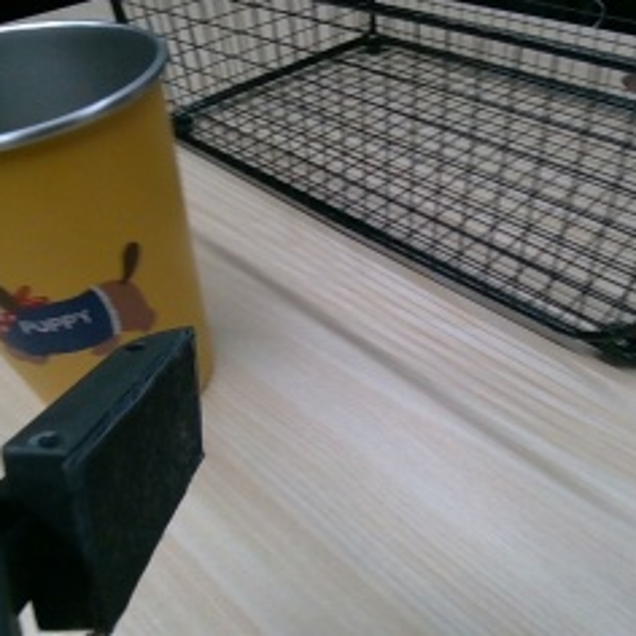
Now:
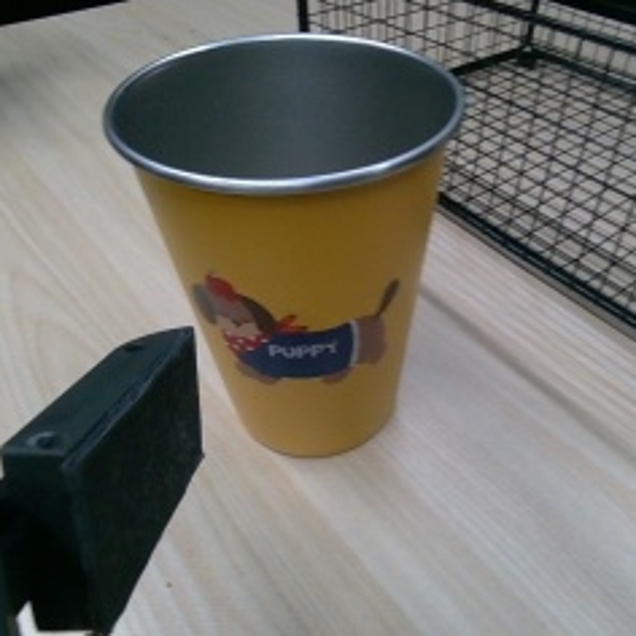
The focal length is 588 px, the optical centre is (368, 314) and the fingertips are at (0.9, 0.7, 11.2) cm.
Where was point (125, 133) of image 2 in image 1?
out of view
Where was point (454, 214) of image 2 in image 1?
[285, 194]
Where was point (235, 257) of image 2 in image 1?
out of view
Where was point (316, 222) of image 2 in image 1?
[26, 184]
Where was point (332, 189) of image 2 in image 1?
[30, 144]
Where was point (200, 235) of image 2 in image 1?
out of view
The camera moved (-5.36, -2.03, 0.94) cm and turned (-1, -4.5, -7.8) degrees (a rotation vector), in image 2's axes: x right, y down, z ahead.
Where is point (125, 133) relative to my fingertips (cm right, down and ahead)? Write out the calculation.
Same point in image 1: out of view, so can't triangulate
Estimated depth ~ 13.7 cm
Right of the camera = (x - centre x) * depth / focal length = (125 - 368) * 13.7 / 588 = -5.7 cm
Down from the camera = (y - centre y) * depth / focal length = (133 - 314) * 13.7 / 588 = -4.2 cm
Offset = (right, down, depth) - fingertips = (-5.7, -4.2, 13.7) - (0.9, 0.7, 11.2) = (-6.6, -4.9, 2.5) cm
Between the fingers? no
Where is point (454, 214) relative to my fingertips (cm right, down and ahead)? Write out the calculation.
Same point in image 1: (285, 194)
Lens distortion: small
Without the rotation = (285, 194) rotated by (1, 4.5, 7.8) degrees = (349, 177)
Parallax in x = 349 - 454 = -105 px
Pixels from centre = 349 - 368 = -19 px
Depth = (focal length * move right - pixels from centre * move ahead) / parallax = (588 * (-5.36) - (-19) * 0.94) / (-105) = (-3151.68 - (-17.86)) / (-105) = -3133.82 / (-105) = 29.8 cm
Right of the camera = (x - centre x) * depth / focal length = (454 - 368) * 29.8 / 588 = 4.4 cm
Down from the camera = (y - centre y) * depth / focal length = (214 - 314) * 29.8 / 588 = -5.1 cm
Offset = (right, down, depth) - fingertips = (4.4, -5.1, 29.8) - (0.9, 0.7, 11.2) = (3.5, -5.8, 18.6) cm
Between the fingers? no
